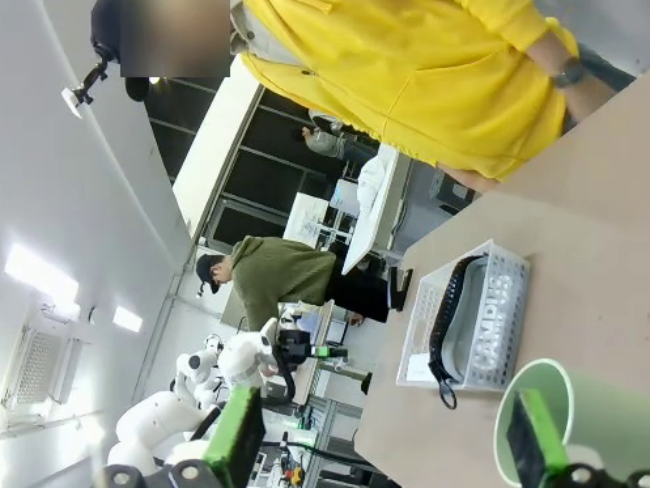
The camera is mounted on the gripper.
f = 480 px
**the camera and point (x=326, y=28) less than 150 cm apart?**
Yes.

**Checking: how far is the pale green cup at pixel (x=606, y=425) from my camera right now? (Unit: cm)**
Approximately 23.6 cm.

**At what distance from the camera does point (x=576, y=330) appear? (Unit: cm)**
Approximately 54.6 cm.

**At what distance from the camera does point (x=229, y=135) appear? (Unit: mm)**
Approximately 5179 mm.

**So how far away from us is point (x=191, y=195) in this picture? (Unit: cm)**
Approximately 548.4 cm.

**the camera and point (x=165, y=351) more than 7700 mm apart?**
No.

